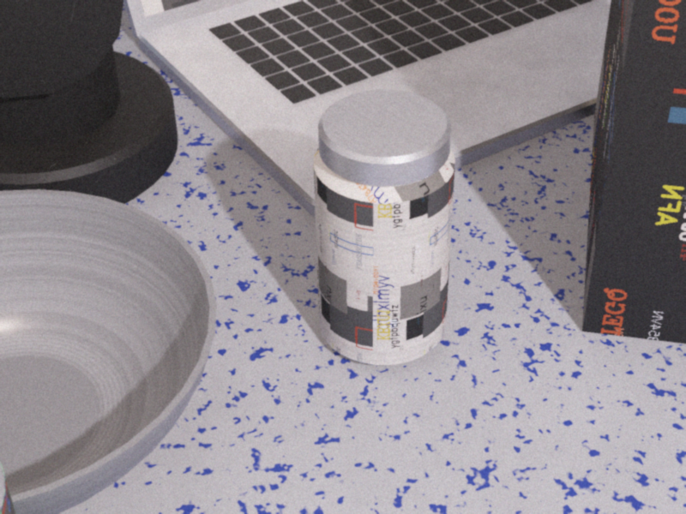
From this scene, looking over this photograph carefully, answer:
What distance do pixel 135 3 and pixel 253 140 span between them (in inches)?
6.41

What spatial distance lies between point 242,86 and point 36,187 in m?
0.162

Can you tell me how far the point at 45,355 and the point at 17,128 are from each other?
0.142 meters

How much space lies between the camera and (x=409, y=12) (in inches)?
31.57

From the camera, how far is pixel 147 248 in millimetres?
553

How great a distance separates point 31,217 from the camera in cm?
57.0

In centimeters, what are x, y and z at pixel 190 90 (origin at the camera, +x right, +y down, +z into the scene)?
(-9.5, -10.4, 73.4)

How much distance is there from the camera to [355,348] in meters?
0.546

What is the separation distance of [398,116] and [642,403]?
172 mm

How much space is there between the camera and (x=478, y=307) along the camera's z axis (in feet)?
1.927

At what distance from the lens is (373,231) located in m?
0.498

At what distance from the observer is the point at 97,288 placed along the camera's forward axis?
568 millimetres

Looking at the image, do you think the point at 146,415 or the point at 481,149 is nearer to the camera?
the point at 146,415

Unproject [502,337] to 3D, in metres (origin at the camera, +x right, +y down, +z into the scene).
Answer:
(0.077, 0.039, 0.570)

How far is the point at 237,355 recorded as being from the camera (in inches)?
22.18

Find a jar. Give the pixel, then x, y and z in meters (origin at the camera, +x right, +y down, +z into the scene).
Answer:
[383,224], at (0.017, -0.014, 0.496)

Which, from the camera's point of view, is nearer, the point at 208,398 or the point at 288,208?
the point at 208,398

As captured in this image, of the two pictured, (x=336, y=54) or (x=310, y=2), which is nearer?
(x=336, y=54)
